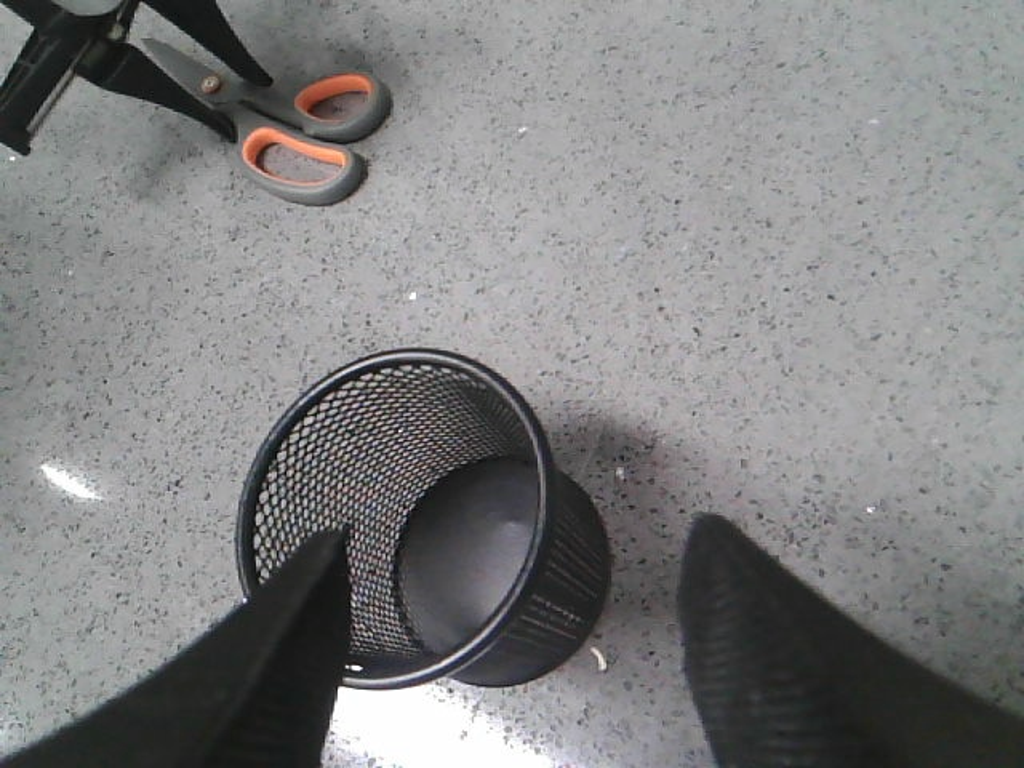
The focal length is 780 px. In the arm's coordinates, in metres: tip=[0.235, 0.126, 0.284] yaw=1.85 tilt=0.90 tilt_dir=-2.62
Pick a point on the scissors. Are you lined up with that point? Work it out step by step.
Scissors: at (296, 136)
Going straight down, the gripper lands at: (671, 694)
Offset right in the image ≈ -0.150 m
Offset up in the image ≈ 0.266 m
Image right, in the arm's axes = (cos(yaw), sin(yaw)) = (cos(1.85), sin(1.85)) = (-0.276, 0.961)
Image up, in the arm's axes = (-sin(yaw), cos(yaw)) = (-0.961, -0.276)
Move = offset right * image right + offset up * image up = -0.150 * (-0.276, 0.961) + 0.266 * (-0.961, -0.276) = (-0.214, -0.218) m
New position = tip + move = (0.235, 0.126) + (-0.214, -0.218) = (0.021, -0.092) m
Length of the move = sqrt((-0.214)^2 + (-0.218)^2) = 0.305 m
Lined up (within 0.02 m)? 0.305 >= 0.02, so no
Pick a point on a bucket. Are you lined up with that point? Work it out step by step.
Bucket: at (568, 592)
Going straight down, the gripper lands at: (671, 694)
Offset right in the image ≈ -0.020 m
Offset up in the image ≈ 0.024 m
Image right, in the arm's axes = (cos(yaw), sin(yaw)) = (cos(1.85), sin(1.85)) = (-0.276, 0.961)
Image up, in the arm's axes = (-sin(yaw), cos(yaw)) = (-0.961, -0.276)
Move = offset right * image right + offset up * image up = -0.020 * (-0.276, 0.961) + 0.024 * (-0.961, -0.276) = (-0.018, -0.026) m
New position = tip + move = (0.235, 0.126) + (-0.018, -0.026) = (0.217, 0.100) m
Length of the move = sqrt((-0.018)^2 + (-0.026)^2) = 0.032 m
Lined up (within 0.02 m)? 0.032 >= 0.02, so no
